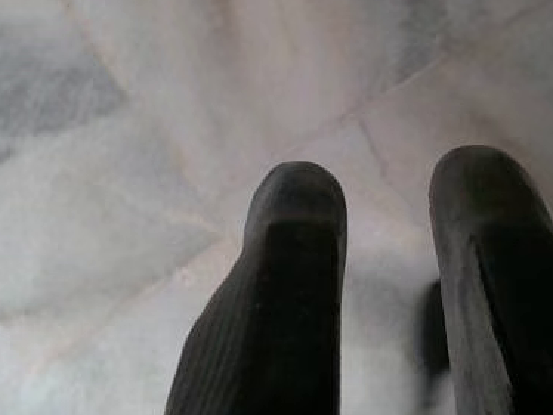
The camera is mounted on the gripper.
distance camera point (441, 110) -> 0.655 meters.
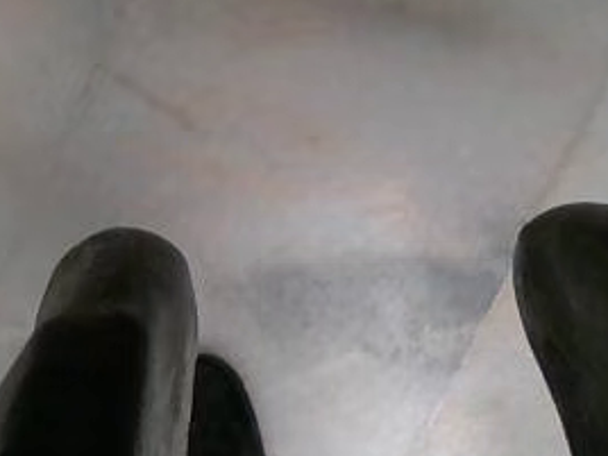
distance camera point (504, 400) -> 0.653 meters.
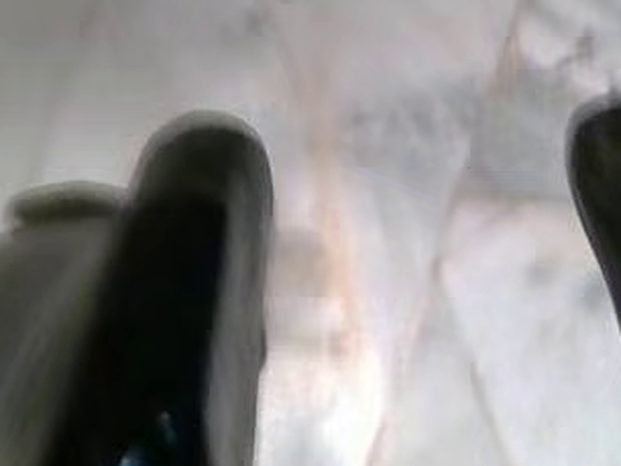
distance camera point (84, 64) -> 0.615 meters.
